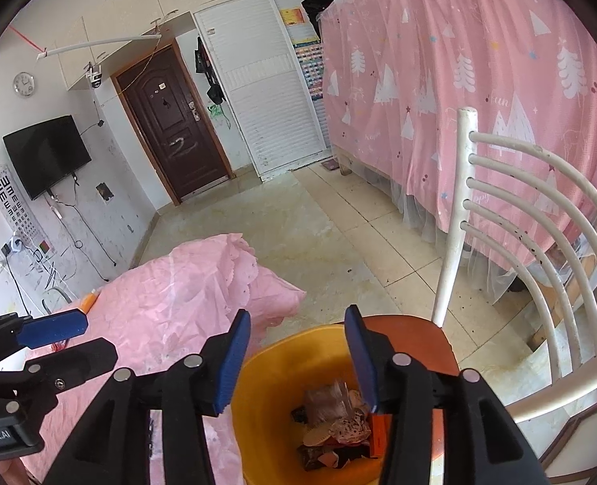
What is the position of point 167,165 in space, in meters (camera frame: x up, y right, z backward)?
(1.002, -1.651, -2.691)

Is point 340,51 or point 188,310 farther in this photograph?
point 340,51

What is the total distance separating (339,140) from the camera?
1.809m

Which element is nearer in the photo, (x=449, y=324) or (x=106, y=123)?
(x=449, y=324)

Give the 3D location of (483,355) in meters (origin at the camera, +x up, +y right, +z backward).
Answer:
(-0.426, 0.723, -0.673)

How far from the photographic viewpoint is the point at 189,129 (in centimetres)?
256.9

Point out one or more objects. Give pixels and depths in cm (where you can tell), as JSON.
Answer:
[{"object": "red chair seat", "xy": [438, 341], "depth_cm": 42.9}, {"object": "brown door", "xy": [175, 122], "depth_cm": 246.3}, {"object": "orange bin", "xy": [278, 381], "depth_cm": 33.0}, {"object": "pink curtain", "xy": [474, 82]}]

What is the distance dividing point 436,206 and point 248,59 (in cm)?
209.8

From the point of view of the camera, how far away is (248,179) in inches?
109.55

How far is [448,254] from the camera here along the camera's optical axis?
0.369 metres

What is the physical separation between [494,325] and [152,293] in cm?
114.4

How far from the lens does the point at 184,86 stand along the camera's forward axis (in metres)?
2.253

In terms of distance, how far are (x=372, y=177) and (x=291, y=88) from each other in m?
1.307

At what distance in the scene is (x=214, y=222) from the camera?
2.186m

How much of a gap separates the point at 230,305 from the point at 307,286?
39.82 inches

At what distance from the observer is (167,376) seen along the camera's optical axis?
6.4 centimetres

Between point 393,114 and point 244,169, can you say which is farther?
point 244,169

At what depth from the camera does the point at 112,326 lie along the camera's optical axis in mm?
243
